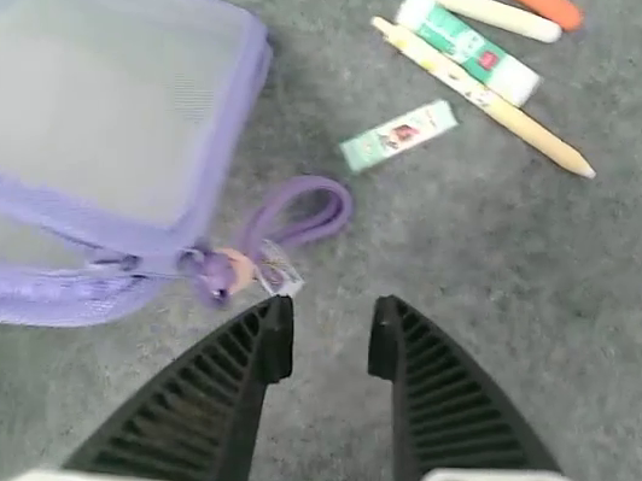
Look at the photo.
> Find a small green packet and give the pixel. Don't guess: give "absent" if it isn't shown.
(x=400, y=135)
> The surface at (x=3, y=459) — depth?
27.7 centimetres
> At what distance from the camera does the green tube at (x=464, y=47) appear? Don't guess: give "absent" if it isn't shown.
28.0 centimetres
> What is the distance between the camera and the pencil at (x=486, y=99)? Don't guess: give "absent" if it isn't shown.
28.2 centimetres
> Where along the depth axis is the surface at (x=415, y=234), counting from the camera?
28.1 centimetres
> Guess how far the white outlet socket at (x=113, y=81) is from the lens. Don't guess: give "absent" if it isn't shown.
absent
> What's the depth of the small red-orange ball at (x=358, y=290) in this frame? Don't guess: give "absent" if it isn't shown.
absent
